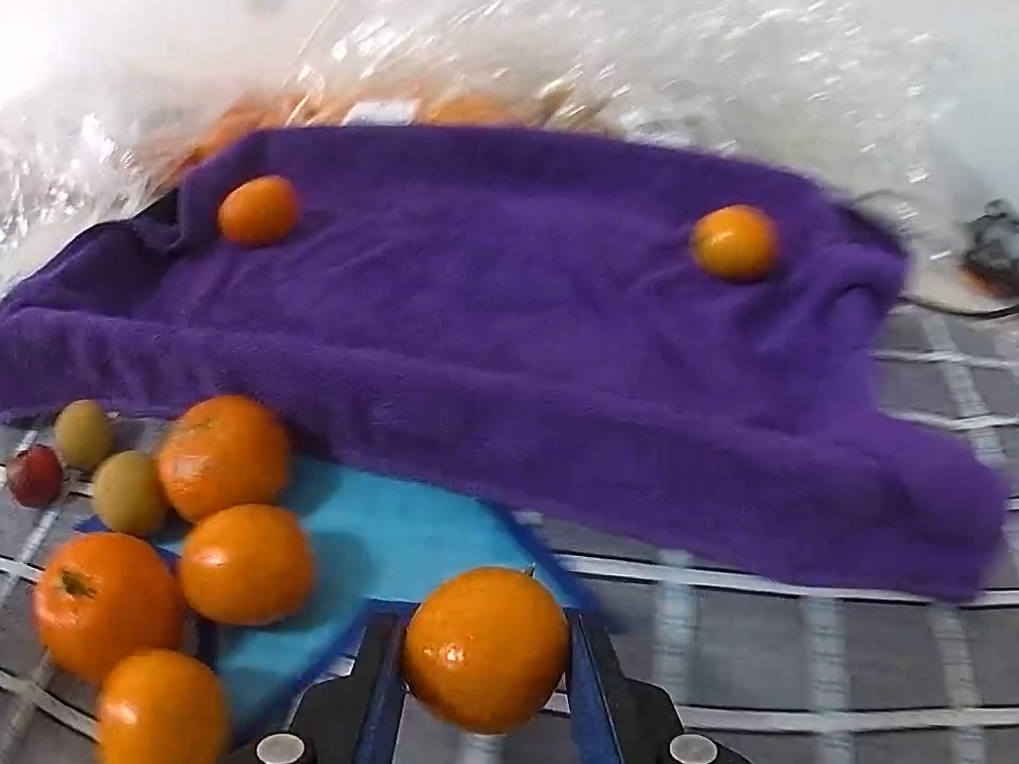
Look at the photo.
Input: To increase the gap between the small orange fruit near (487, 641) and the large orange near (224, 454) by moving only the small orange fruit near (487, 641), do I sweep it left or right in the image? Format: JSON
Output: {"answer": "right"}
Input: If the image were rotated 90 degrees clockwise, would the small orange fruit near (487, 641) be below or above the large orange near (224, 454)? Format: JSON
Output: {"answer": "below"}
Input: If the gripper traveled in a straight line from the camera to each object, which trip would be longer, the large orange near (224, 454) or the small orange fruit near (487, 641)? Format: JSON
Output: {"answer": "the large orange"}
